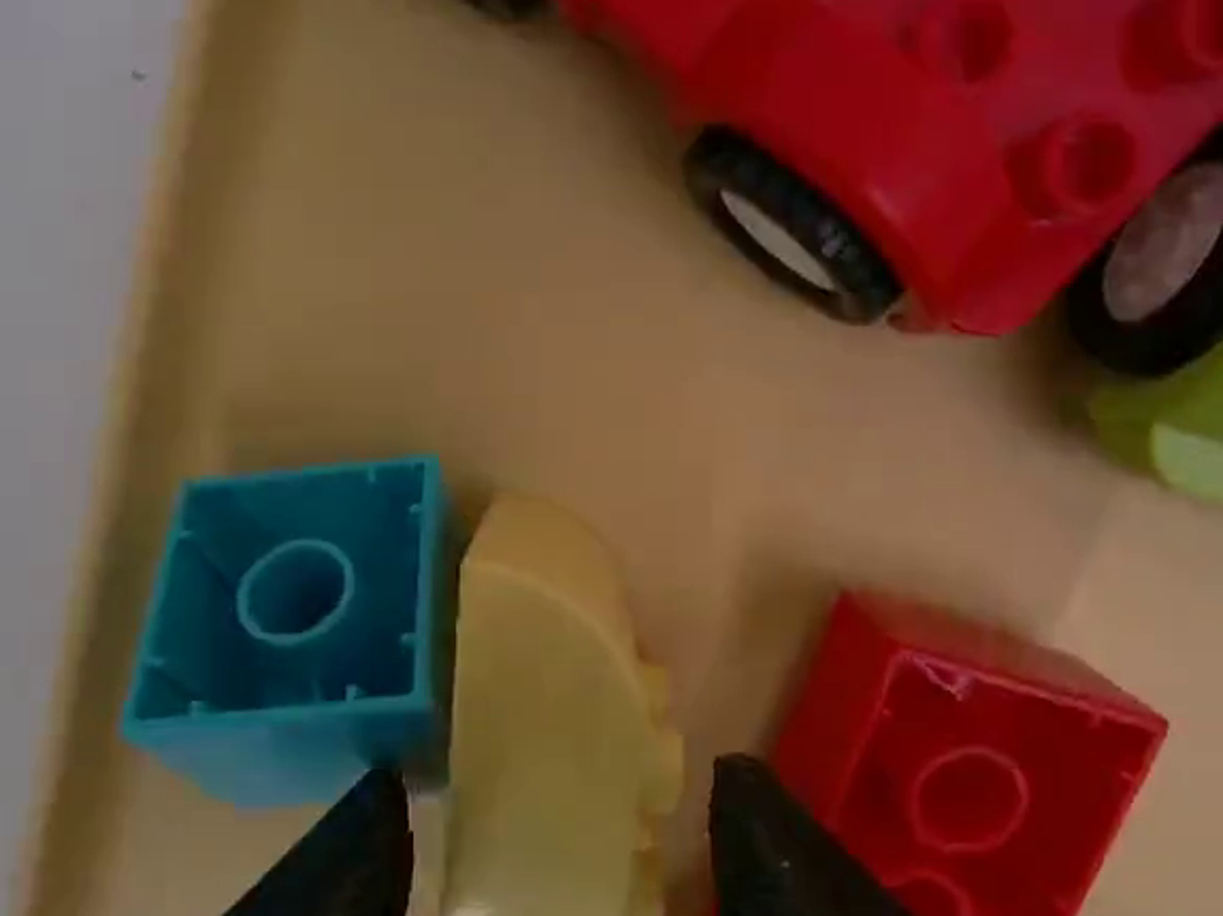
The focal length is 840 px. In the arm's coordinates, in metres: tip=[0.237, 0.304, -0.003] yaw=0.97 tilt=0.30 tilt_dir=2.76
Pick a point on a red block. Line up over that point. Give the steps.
Red block: pixel (968, 776)
Going straight down, the gripper lands at: (563, 806)
Offset right in the picture ~ 0.047 m
Offset up in the picture ~ 0.002 m
Picture right, in the arm's axes = (cos(yaw), sin(yaw)) = (cos(0.97), sin(0.97)) = (0.565, 0.825)
Picture up, in the arm's axes = (-sin(yaw), cos(yaw)) = (-0.825, 0.565)
Move = offset right * picture right + offset up * picture up = 0.047 * (0.565, 0.825) + 0.002 * (-0.825, 0.565) = (0.025, 0.040) m
New position = tip + move = (0.237, 0.304) + (0.025, 0.040) = (0.262, 0.344) m
Length of the move = sqrt(0.025**2 + 0.040**2) = 0.047 m
Lined up before the move (within 0.02 m)? 0.047 >= 0.02, so no
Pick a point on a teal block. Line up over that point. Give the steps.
Teal block: pixel (297, 593)
Going straight down, the gripper lands at: (563, 806)
Offset right in the picture ~ -0.031 m
Offset up in the picture ~ 0.025 m
Picture right, in the arm's axes = (cos(yaw), sin(yaw)) = (cos(0.97), sin(0.97)) = (0.565, 0.825)
Picture up, in the arm's axes = (-sin(yaw), cos(yaw)) = (-0.825, 0.565)
Move = offset right * picture right + offset up * picture up = -0.031 * (0.565, 0.825) + 0.025 * (-0.825, 0.565) = (-0.038, -0.011) m
New position = tip + move = (0.237, 0.304) + (-0.038, -0.011) = (0.199, 0.293) m
Length of the move = sqrt((-0.038)**2 + (-0.011)**2) = 0.040 m
Lined up before the move (within 0.02 m)? 0.040 >= 0.02, so no
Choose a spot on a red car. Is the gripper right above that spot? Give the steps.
Red car: pixel (904, 135)
Going straight down, the gripper lands at: (563, 806)
Offset right in the picture ~ 0.030 m
Offset up in the picture ~ 0.069 m
Picture right, in the arm's axes = (cos(yaw), sin(yaw)) = (cos(0.97), sin(0.97)) = (0.565, 0.825)
Picture up, in the arm's axes = (-sin(yaw), cos(yaw)) = (-0.825, 0.565)
Move = offset right * picture right + offset up * picture up = 0.030 * (0.565, 0.825) + 0.069 * (-0.825, 0.565) = (-0.040, 0.064) m
New position = tip + move = (0.237, 0.304) + (-0.040, 0.064) = (0.197, 0.368) m
Length of the move = sqrt((-0.040)**2 + 0.064**2) = 0.075 m
Lined up (within 0.02 m)? 0.075 >= 0.02, so no
